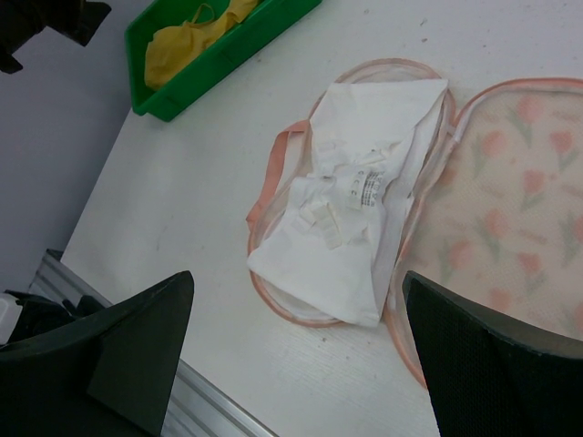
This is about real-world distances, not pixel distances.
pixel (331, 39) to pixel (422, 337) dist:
49.2 cm.
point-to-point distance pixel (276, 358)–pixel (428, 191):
25.1 cm.
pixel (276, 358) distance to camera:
41.3 cm.
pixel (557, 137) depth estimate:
33.2 cm.
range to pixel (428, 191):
37.1 cm.
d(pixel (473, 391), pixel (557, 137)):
33.9 cm.
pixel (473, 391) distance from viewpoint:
8.8 cm.
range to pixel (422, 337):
12.4 cm.
